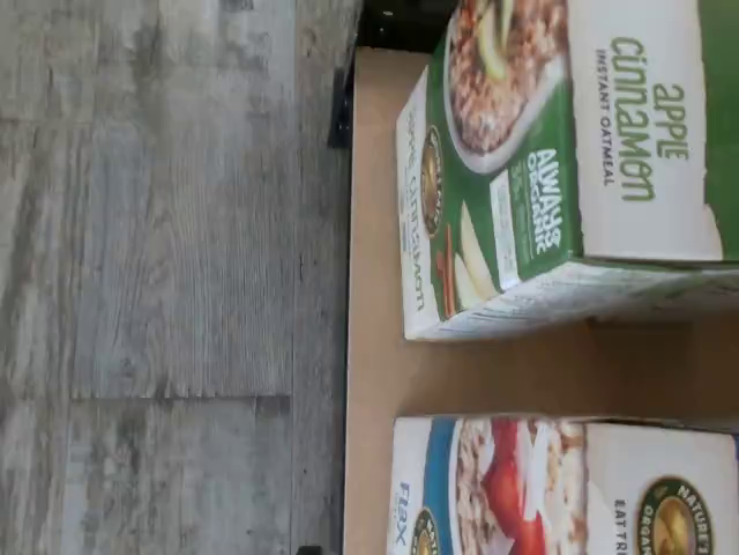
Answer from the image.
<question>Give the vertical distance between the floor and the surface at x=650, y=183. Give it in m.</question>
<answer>around 0.280 meters</answer>
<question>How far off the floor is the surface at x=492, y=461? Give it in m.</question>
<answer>around 0.225 meters</answer>
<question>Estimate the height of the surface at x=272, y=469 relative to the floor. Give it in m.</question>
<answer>around 0.000 meters</answer>
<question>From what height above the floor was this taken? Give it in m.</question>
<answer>around 0.451 meters</answer>
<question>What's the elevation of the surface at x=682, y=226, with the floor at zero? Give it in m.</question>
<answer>around 0.280 meters</answer>
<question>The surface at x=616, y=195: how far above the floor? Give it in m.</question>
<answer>around 0.281 meters</answer>
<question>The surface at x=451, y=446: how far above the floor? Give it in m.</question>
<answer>around 0.187 meters</answer>
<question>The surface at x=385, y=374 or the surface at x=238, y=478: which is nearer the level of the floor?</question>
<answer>the surface at x=238, y=478</answer>
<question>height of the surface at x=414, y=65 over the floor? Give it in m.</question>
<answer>around 0.081 meters</answer>
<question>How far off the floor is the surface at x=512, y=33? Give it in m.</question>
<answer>around 0.259 meters</answer>
